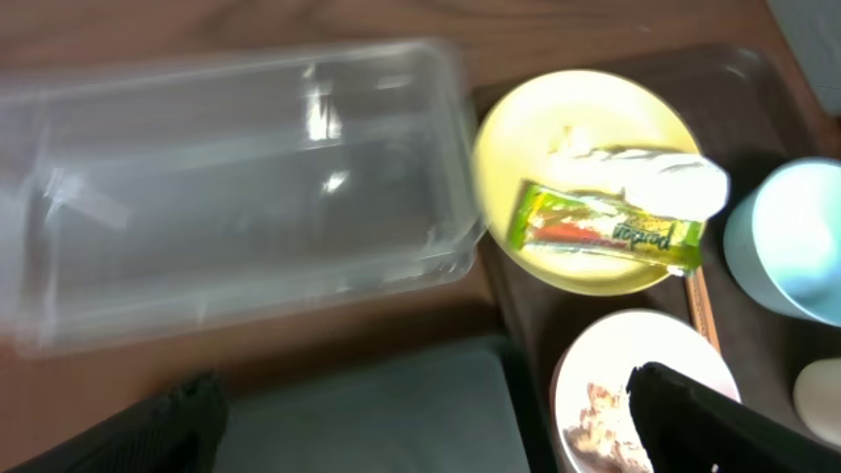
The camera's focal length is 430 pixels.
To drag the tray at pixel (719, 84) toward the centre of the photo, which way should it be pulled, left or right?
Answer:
Left.
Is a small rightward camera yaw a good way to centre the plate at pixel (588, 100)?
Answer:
Yes.
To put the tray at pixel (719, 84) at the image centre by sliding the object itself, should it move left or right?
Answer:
Left.
